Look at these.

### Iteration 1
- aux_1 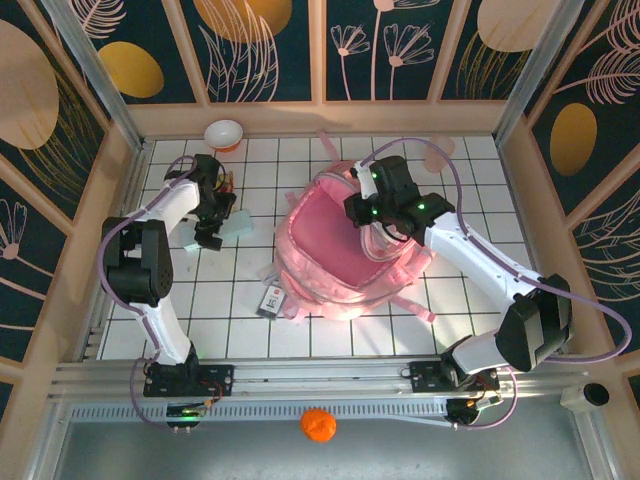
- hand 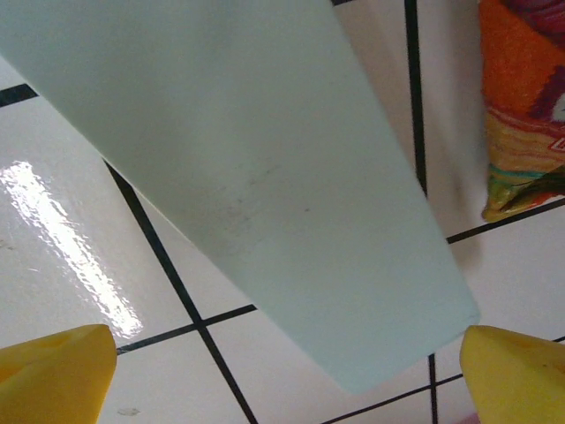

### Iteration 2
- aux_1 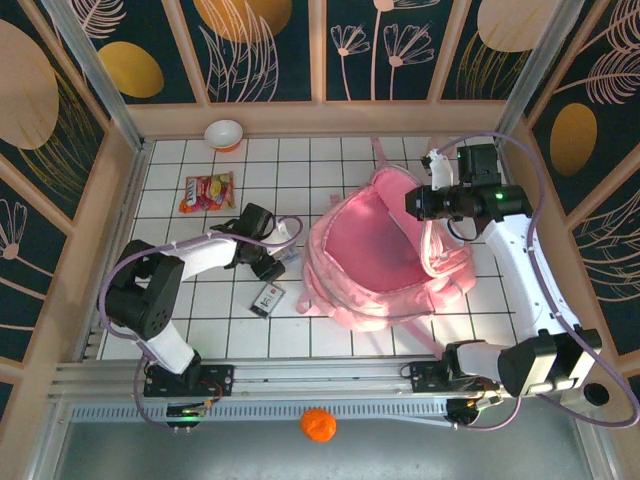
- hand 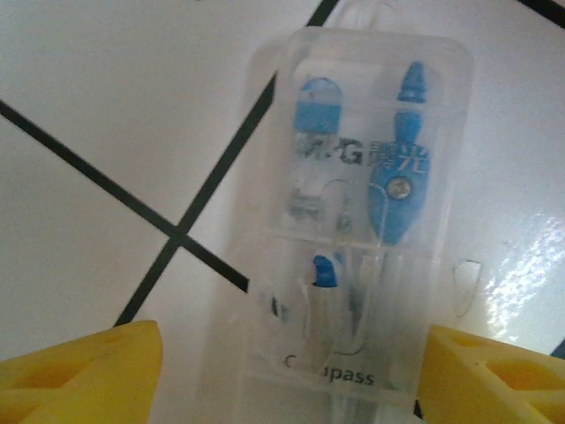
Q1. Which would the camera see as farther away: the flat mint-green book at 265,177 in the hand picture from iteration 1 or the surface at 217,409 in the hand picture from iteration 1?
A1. The surface at 217,409 in the hand picture from iteration 1.

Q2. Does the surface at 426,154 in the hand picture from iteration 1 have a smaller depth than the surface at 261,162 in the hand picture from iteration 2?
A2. Nope.

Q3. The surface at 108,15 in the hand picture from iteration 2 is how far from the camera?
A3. 0.097 m.

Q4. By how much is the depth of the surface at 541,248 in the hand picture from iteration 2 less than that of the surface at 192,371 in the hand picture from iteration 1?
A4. 0.072 m.

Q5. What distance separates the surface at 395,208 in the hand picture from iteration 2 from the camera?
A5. 0.082 m.

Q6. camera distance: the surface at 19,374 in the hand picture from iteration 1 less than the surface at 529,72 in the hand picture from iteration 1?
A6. Yep.

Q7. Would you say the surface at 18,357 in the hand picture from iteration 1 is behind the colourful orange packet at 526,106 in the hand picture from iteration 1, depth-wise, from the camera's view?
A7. Nope.

